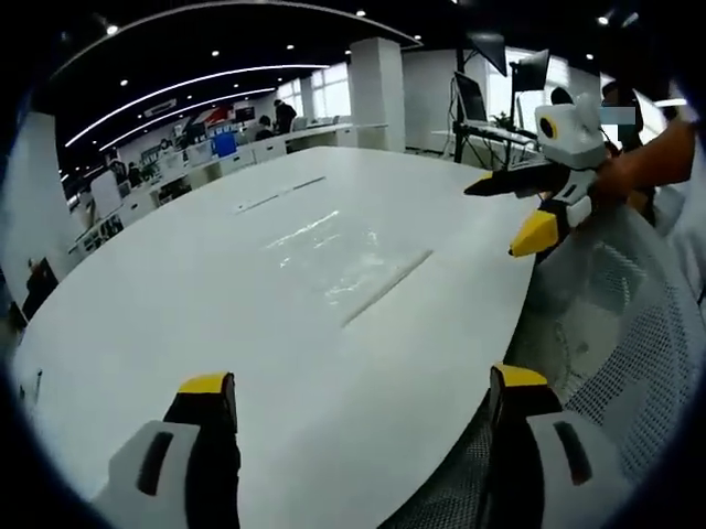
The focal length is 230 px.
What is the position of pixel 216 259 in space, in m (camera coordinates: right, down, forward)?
(-0.241, -0.009, 0.344)

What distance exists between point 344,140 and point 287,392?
131.85 inches

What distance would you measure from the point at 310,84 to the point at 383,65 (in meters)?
3.085

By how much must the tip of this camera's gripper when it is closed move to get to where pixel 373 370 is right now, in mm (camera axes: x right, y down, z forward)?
(15, 40, 60)

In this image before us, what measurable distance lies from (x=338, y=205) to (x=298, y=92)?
7442mm

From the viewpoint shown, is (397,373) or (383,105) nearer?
(397,373)

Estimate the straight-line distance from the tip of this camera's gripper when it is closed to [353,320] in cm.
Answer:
10.8

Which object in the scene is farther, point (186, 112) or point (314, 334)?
point (186, 112)

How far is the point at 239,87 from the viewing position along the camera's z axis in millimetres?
4707

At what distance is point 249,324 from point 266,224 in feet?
0.832

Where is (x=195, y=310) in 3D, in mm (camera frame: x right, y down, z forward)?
(-216, 60, 249)

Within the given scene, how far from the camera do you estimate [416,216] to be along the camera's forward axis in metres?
0.412

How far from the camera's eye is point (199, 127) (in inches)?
163.05

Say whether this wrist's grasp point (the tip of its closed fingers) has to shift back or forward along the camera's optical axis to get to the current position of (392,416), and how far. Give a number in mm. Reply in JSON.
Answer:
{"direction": "forward", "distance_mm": 26}

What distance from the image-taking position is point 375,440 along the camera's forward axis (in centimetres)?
13.5

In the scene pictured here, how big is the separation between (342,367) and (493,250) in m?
0.276

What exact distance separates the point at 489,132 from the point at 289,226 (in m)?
0.795

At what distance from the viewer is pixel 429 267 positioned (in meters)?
0.292

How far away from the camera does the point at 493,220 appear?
389 millimetres

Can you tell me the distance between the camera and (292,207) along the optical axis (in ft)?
1.594

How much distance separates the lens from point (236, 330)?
0.737ft

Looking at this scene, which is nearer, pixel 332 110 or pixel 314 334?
pixel 314 334

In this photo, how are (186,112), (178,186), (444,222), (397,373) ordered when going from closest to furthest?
(397,373) → (444,222) → (178,186) → (186,112)

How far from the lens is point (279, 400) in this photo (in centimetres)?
16.3

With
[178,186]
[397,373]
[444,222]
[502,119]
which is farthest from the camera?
[178,186]

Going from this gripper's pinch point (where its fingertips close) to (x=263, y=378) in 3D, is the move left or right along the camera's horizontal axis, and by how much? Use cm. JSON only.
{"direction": "left", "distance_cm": 8.4}

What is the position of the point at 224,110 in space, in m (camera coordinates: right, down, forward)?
(-3.968, -4.554, 4.899)
